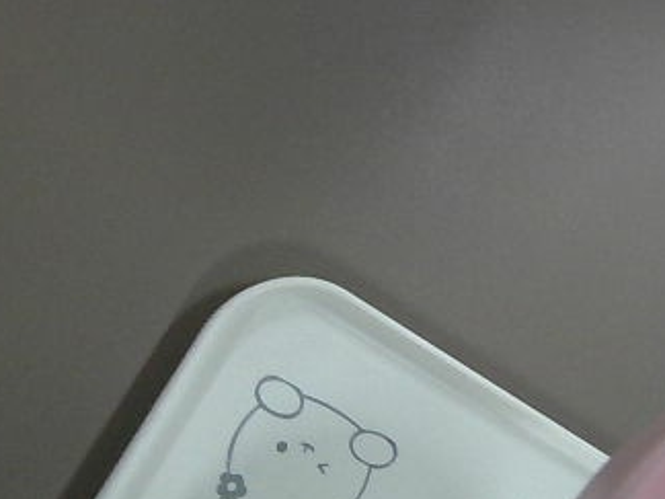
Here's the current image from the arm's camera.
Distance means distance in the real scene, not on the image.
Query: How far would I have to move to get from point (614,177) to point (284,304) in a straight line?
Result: Roughly 145 millimeters.
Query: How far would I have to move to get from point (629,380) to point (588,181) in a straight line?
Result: Roughly 84 millimeters.
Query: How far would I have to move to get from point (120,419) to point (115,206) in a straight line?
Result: Roughly 68 millimeters.
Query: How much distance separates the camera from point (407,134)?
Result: Roughly 338 millimeters.
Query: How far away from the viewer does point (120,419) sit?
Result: Roughly 311 millimeters.
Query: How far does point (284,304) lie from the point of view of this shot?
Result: Roughly 322 millimeters.
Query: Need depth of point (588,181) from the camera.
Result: Roughly 366 millimeters.
